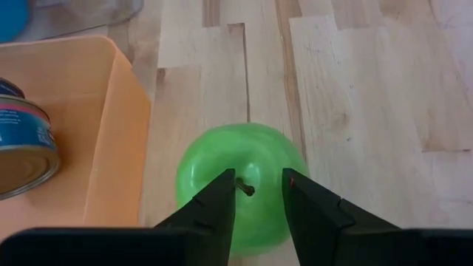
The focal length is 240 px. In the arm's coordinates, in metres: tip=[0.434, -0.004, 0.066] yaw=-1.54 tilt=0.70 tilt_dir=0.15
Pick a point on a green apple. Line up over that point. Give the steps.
Green apple: at (255, 157)
Where the gripper would land: (260, 179)
Gap right in the image ≈ -0.003 m
Gap up in the image ≈ 0.011 m
Image right, in the arm's axes = (cos(yaw), sin(yaw)) = (cos(-1.54), sin(-1.54)) = (0.031, -1.000)
Image up, in the arm's axes = (-sin(yaw), cos(yaw)) = (1.000, 0.031)
Move = gap right × image right + gap up × image up = -0.003 × (0.031, -1.000) + 0.011 × (1.000, 0.031) = (0.011, 0.003) m
Goal = tip + move = (0.434, -0.004) + (0.011, 0.003) = (0.445, -0.001) m
Distance to move = √(0.011² + 0.003²) = 0.011 m
Lined up to begin with (within 0.02 m)? 0.011 < 0.02, so yes
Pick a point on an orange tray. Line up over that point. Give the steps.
Orange tray: at (111, 148)
Where the gripper would land: (260, 179)
Gap right in the image ≈ -0.093 m
Gap up in the image ≈ 0.024 m
Image right, in the arm's axes = (cos(yaw), sin(yaw)) = (cos(-1.54), sin(-1.54)) = (0.031, -1.000)
Image up, in the arm's axes = (-sin(yaw), cos(yaw)) = (1.000, 0.031)
Move = gap right × image right + gap up × image up = -0.093 × (0.031, -1.000) + 0.024 × (1.000, 0.031) = (0.021, 0.094) m
Goal = tip + move = (0.434, -0.004) + (0.021, 0.094) = (0.455, 0.090) m
Distance to move = √(0.021² + 0.094²) = 0.096 m
Lined up to begin with (within 0.02 m)? 0.096 ≥ 0.02, so no
